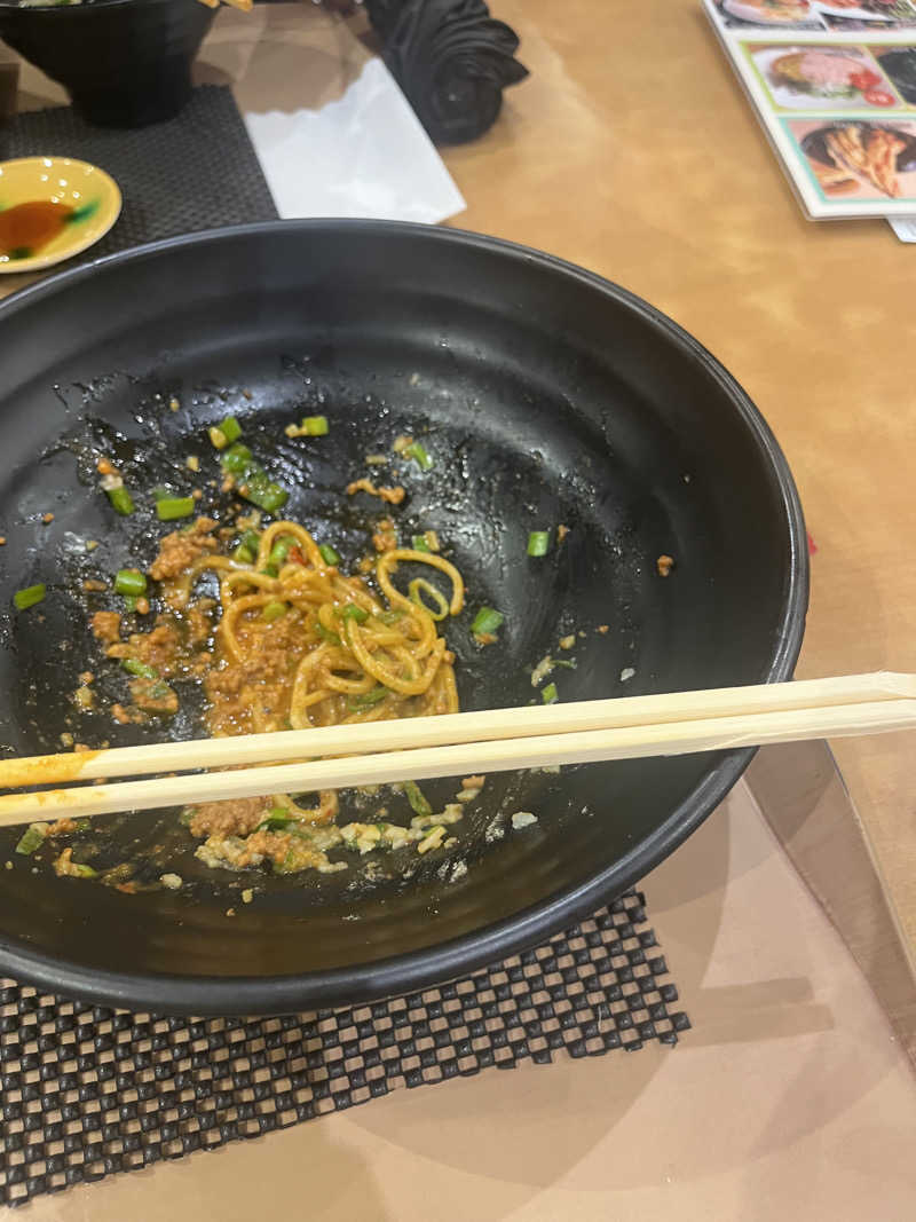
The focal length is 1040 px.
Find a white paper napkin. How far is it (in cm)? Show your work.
Pixel: (354, 157)
Opposite edges: (250, 134), (450, 176)
Apparent size = √((450 - 250)² + (176 - 134)²) = 204 px
Actual size ≈ 7.5 cm
Distance from the camera = focal length · actual size / apparent size = 1040 · 7.5 / 204 = 38.2 cm
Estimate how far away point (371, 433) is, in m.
0.301
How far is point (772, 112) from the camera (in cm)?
41.1
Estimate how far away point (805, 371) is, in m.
0.343
